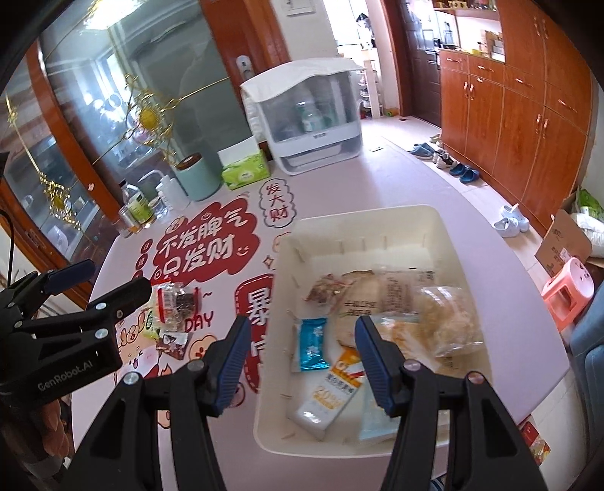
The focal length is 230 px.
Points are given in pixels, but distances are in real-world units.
Euclidean distance the spot at (127,233) to the spot at (435,111): 3171 millimeters
true distance the spot at (257,340) to the spot at (229,253): 214 millimeters
camera proximity the spot at (257,340) vs the spot at (181,111): the spot at (257,340)
the spot at (153,241) z-depth: 613 millimeters
range delta the spot at (435,111) minus the spot at (127,233): 1352 millimeters
extra depth of the spot at (229,253) over the spot at (369,345): 381 millimeters
